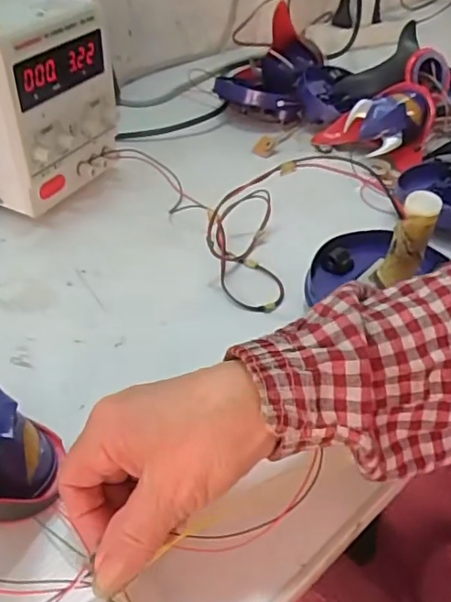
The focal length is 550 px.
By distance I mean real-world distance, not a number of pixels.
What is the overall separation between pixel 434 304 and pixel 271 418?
95 millimetres

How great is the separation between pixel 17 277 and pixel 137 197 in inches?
6.09

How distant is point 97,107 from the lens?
1.664ft

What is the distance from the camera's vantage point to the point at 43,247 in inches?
18.44

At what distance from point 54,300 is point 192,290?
4.23 inches

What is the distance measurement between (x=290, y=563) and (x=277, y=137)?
0.485 metres

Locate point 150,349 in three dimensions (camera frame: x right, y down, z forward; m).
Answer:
(-0.053, 0.035, 0.384)

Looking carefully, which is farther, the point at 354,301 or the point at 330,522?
the point at 330,522

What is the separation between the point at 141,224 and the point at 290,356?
1.009 ft

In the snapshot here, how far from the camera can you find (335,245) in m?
0.429

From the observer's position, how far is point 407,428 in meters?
0.266

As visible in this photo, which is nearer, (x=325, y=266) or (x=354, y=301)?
(x=354, y=301)

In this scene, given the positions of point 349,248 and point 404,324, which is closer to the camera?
point 404,324

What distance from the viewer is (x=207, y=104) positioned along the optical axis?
696mm

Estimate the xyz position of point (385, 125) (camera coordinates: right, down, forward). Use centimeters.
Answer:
(16.1, -17.7, 59.2)

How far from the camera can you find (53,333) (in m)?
0.389

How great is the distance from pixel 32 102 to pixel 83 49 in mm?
73

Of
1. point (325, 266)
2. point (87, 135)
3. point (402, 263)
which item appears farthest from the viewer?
point (87, 135)

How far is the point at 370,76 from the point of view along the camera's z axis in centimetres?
68.3

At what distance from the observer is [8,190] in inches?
19.08

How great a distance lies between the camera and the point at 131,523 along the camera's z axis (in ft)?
0.757

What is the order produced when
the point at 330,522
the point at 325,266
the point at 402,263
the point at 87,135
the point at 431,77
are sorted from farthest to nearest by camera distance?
the point at 431,77, the point at 87,135, the point at 325,266, the point at 402,263, the point at 330,522

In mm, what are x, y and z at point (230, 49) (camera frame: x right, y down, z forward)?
(6, -373, 860)
